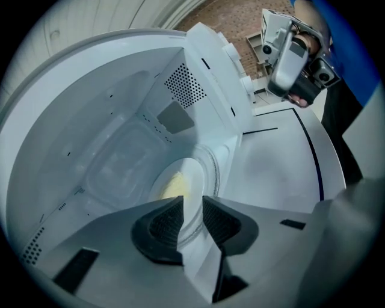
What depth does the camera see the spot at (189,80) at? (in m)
0.120 m
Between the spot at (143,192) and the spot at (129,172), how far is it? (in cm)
7.6 cm
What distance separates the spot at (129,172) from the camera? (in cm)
23.9 cm
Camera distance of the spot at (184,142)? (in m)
0.264 m
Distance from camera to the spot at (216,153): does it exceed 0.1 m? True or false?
True
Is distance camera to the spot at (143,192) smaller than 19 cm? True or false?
False
